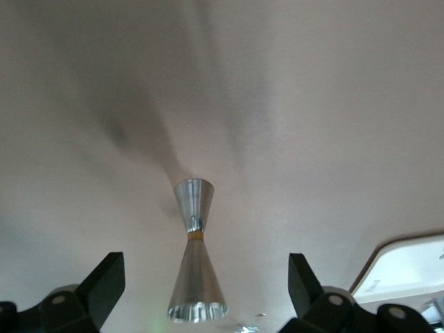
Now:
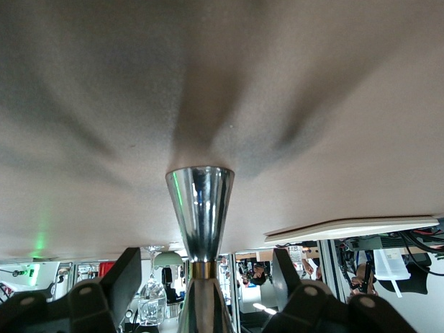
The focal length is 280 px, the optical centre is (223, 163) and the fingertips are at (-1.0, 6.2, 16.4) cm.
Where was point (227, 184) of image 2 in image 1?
[207, 192]
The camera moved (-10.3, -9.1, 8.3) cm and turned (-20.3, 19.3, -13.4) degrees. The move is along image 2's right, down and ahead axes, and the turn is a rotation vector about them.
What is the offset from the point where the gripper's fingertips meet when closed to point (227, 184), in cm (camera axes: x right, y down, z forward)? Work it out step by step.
Same point in image 1: (207, 192)
Lens distortion: small
Corrected for the turn = (207, 192) rotated by (20.3, -19.3, 13.4) degrees = (110, 72)
Disparity in x = 110 - 227 = -117 px
Pixels from centre = 110 - 223 = -113 px
Depth = (focal length · move right - pixels from centre · move ahead) / disparity = (280 · (-10.3) - (-113) · 8.3) / (-117) = (-2884 - (-937.9)) / (-117) = -1946.1 / (-117) = 16.6 cm
Right of the camera = (x - centre x) · depth / focal length = (227 - 223) · 16.6 / 280 = 0.2 cm
Down from the camera = (y - centre y) · depth / focal length = (184 - 163) · 16.6 / 280 = 1.2 cm
Offset = (right, down, depth) - fingertips = (0.2, 1.2, 16.6) - (-1.0, 6.2, 16.4) = (1.2, -5.0, 0.2) cm
Between the fingers? no
